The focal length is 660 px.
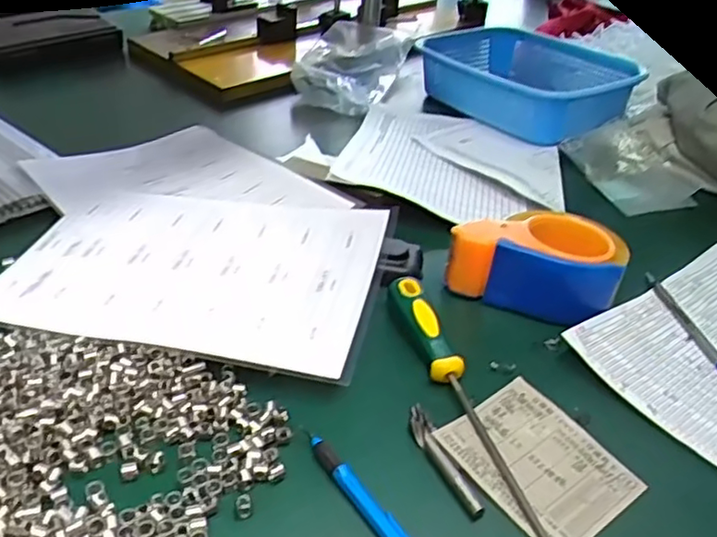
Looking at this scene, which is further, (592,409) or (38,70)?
(38,70)

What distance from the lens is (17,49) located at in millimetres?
948

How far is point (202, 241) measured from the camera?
595 millimetres

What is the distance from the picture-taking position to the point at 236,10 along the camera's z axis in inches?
46.82

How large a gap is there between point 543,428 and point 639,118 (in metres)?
0.565

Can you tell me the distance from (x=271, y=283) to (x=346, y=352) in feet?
0.344

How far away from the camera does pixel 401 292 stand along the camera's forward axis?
0.548m

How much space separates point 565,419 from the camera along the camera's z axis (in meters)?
0.460

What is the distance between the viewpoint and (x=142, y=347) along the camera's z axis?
0.481 meters

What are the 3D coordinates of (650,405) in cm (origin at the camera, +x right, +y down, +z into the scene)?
(21.1, 9.9, 47.9)

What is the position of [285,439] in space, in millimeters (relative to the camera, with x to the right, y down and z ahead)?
(-47, 112, 435)

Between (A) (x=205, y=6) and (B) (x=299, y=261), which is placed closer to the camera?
(B) (x=299, y=261)

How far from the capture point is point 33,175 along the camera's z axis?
682 mm

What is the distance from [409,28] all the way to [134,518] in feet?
3.632

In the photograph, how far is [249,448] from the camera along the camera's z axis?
1.388 feet

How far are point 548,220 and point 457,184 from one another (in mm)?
177

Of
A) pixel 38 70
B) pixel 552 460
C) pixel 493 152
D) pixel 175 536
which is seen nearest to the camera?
pixel 175 536

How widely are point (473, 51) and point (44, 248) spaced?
78.4 cm

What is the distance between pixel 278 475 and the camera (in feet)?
1.343

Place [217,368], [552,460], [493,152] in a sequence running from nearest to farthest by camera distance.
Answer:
[552,460] → [217,368] → [493,152]

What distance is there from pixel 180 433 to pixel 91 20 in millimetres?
885

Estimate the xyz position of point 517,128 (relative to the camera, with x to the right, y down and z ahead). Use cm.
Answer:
(20.7, -18.2, 86.4)

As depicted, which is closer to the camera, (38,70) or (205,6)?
(38,70)
